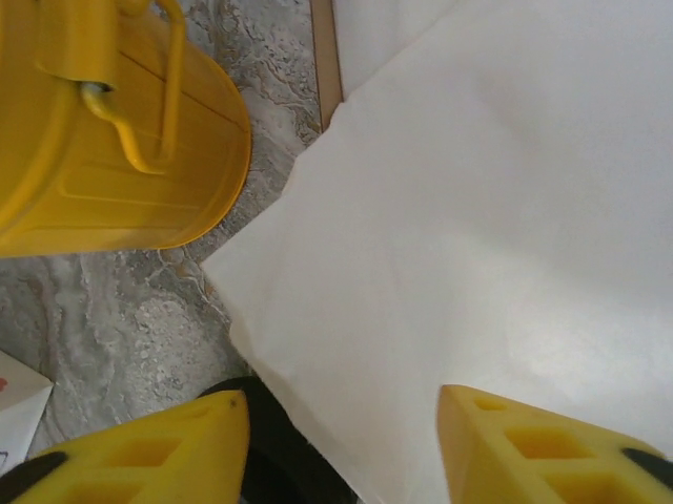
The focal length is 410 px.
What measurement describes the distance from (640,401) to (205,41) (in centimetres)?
21.9

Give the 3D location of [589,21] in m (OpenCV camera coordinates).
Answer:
(0.083, -0.076, 0.133)

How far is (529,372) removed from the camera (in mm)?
144

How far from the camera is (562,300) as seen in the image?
14.1cm

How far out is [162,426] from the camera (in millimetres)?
72

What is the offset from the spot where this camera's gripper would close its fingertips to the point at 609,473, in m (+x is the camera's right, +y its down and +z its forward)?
(0.038, -0.004, -0.036)

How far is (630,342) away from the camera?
138 mm

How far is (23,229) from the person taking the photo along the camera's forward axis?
3.61 inches

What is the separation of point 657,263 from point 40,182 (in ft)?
0.58

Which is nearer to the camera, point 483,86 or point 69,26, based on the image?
point 69,26

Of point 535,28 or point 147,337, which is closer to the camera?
point 535,28

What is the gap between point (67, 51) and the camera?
76 millimetres

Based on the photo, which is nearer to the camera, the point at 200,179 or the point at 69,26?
the point at 69,26

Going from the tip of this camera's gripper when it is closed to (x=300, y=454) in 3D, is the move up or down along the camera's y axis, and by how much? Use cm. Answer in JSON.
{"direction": "down", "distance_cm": 3.4}

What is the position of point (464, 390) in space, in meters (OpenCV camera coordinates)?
(0.027, 0.029, 0.087)

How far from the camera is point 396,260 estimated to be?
0.15m

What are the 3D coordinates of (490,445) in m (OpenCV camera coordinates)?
(0.024, 0.031, 0.064)

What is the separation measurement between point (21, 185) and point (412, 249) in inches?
4.39

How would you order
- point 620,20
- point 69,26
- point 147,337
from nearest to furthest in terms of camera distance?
point 69,26
point 620,20
point 147,337

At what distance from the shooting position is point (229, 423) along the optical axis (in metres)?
0.08

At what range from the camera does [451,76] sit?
0.466 feet

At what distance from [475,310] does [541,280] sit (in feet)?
0.08

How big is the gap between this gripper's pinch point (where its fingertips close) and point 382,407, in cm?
6.2

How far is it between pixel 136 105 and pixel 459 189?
0.338 feet

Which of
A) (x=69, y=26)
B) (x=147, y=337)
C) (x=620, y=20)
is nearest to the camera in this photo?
(x=69, y=26)

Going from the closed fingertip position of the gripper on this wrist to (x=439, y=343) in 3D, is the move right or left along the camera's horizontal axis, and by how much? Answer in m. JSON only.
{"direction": "right", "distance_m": 0.035}

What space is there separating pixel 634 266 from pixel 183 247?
0.18m
